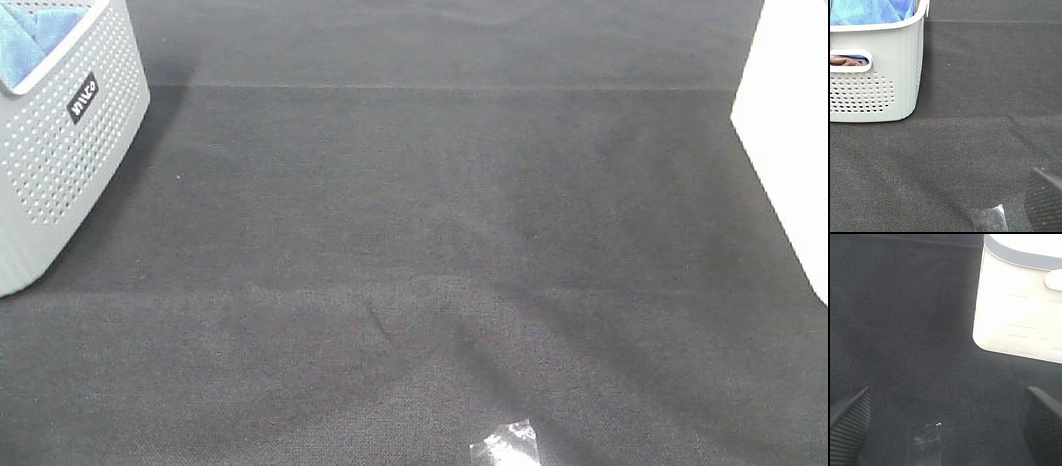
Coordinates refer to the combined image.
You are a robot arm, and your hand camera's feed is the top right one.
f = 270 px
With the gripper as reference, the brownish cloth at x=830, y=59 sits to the left.
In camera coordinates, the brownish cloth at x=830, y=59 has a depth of 48 centimeters.
